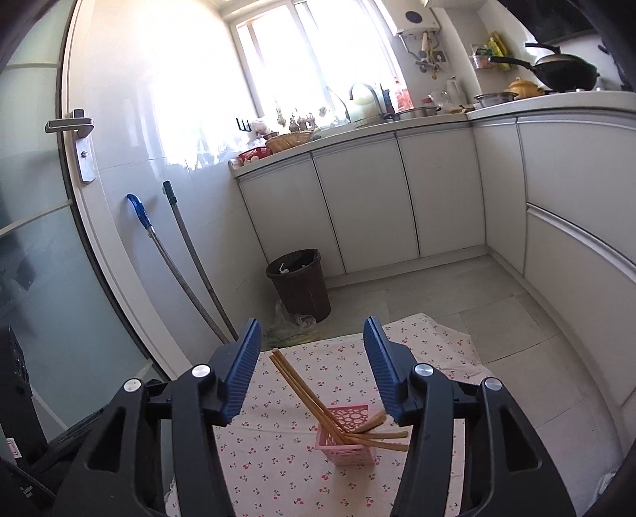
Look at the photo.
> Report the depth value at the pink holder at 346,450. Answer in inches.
It's 10.4 inches away.
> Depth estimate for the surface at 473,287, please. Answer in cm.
Roughly 97.1 centimetres from the viewpoint.
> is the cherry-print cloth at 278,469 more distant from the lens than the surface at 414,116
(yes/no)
no
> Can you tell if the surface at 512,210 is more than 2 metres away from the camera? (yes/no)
no
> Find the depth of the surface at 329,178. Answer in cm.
Looks like 109.6 centimetres.
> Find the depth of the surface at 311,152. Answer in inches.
It's 41.5 inches away.
